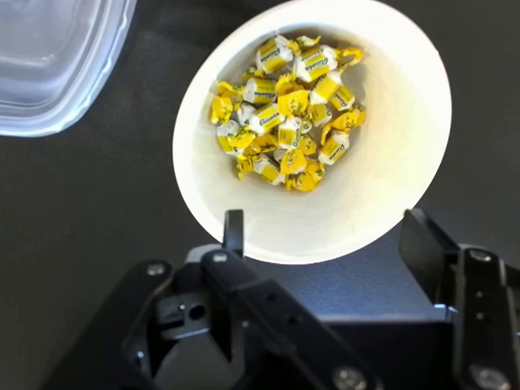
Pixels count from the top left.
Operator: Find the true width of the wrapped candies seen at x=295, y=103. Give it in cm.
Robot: Around 10.4 cm, I'd say.
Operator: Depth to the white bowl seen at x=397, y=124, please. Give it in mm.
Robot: I'd say 261 mm.
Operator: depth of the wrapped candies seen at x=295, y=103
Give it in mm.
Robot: The camera is 253 mm from the wrapped candies seen at x=295, y=103.
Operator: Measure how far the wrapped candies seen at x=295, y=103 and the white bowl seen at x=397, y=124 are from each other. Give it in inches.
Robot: Looks like 2.7 in.
